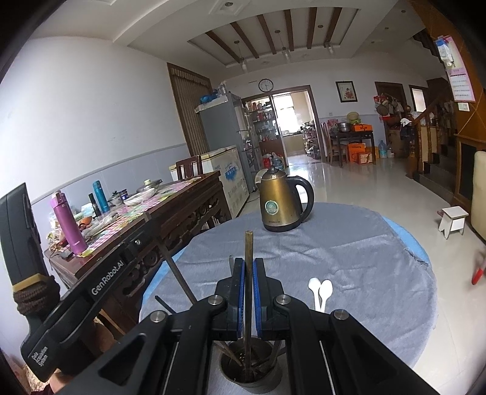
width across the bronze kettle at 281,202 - 201mm
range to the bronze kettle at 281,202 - 645mm
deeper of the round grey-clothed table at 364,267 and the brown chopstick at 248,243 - the round grey-clothed table
